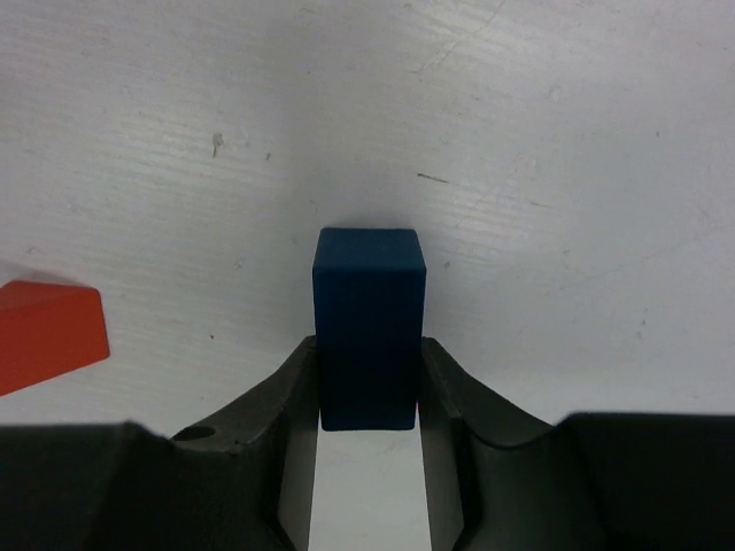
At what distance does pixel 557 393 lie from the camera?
17.2 cm

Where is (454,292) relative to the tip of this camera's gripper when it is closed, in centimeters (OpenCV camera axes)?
(2.7, -1.5, 0.1)

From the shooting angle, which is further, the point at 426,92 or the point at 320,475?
the point at 320,475

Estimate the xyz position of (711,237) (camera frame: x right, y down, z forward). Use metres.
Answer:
(0.106, -0.015, 0.142)

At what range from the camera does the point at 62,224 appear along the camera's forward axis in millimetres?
138

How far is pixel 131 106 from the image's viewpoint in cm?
12.2

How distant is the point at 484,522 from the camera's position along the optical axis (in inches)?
2.59

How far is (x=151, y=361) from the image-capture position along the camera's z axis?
163 mm

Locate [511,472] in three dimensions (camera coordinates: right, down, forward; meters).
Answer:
(0.015, 0.021, 0.050)

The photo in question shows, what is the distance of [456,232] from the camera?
0.14 m

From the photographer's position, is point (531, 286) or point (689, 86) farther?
point (531, 286)

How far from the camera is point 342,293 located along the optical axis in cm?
12.2

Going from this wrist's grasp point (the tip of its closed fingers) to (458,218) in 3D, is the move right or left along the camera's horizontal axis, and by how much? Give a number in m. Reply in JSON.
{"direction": "right", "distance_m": 0.026}

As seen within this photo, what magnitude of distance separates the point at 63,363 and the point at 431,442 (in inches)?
4.96

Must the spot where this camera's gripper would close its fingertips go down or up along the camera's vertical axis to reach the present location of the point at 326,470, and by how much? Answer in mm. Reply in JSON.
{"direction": "down", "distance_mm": 62}

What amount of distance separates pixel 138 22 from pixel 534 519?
0.446 feet

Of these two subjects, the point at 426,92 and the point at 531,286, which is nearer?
the point at 426,92

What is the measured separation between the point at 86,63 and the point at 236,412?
101 mm

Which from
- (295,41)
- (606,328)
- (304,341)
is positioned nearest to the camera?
(295,41)

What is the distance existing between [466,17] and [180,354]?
14.0 centimetres

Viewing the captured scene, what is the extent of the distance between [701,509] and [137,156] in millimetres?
143

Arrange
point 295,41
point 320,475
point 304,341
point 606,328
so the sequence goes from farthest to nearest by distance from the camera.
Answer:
point 320,475 → point 606,328 → point 304,341 → point 295,41

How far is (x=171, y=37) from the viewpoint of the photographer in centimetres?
11.4

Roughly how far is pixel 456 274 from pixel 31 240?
0.444 ft

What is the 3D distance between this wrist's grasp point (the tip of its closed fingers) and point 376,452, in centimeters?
6.4

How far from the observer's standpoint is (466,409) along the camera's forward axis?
8.5cm

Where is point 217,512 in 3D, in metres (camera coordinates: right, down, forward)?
(-0.020, 0.029, 0.056)
